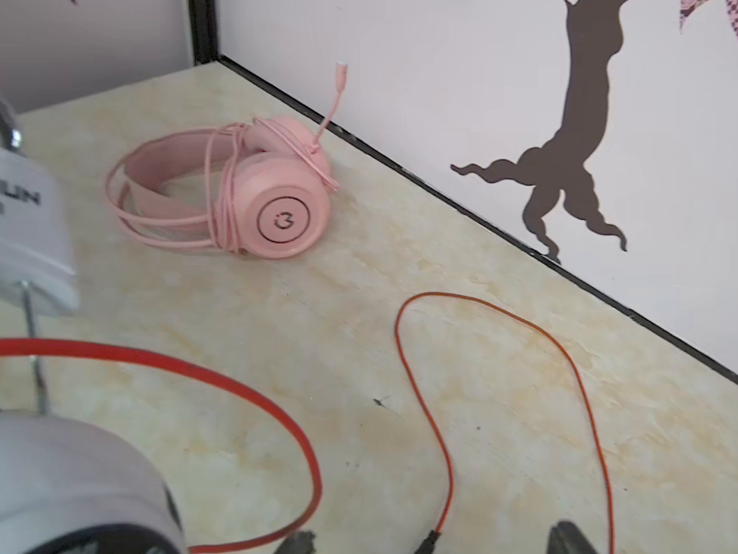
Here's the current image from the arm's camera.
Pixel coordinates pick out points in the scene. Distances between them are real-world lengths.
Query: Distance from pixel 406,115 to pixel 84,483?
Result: 62.8 cm
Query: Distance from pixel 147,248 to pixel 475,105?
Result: 41.1 cm
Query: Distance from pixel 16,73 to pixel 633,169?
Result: 76.3 cm
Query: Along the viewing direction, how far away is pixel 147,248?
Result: 49.7 cm
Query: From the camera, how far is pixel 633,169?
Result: 51.1 cm
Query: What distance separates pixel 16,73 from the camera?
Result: 64.6 cm
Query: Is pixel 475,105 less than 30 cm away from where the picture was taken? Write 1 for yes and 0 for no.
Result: 0
